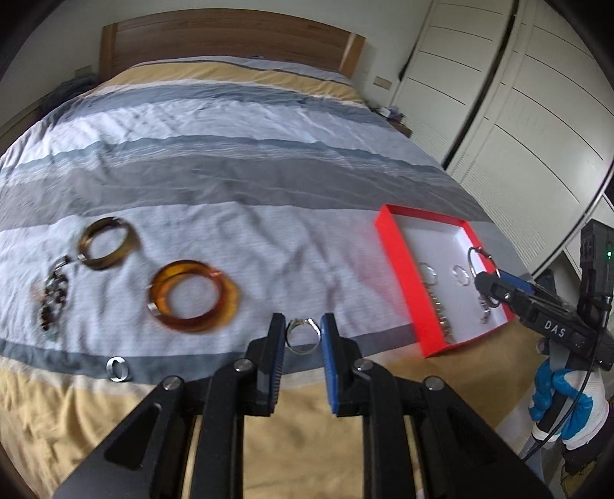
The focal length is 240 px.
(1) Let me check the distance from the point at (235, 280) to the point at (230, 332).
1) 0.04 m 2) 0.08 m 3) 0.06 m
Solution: 3)
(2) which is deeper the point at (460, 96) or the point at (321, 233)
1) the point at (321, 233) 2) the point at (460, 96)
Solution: 2)
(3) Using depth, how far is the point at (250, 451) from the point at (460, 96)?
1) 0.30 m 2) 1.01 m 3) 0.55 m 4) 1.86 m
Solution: 4)
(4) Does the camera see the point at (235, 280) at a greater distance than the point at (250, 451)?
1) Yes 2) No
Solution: 1)
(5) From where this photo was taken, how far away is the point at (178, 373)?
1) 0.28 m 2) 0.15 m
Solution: 2)
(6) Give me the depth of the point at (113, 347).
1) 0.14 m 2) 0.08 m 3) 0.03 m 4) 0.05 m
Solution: 1)
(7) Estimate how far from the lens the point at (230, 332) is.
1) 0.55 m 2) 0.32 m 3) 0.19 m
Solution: 3)
